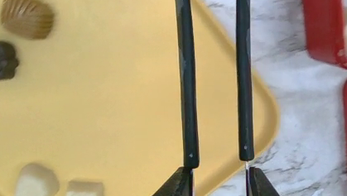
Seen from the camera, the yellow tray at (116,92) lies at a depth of 28.4 centimetres.
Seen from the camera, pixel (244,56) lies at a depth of 12.9 centimetres.
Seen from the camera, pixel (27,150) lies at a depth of 29.3 centimetres.
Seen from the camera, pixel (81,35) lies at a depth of 27.6 centimetres.
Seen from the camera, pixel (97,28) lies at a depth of 27.5 centimetres.
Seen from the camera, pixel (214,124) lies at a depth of 28.8 centimetres.
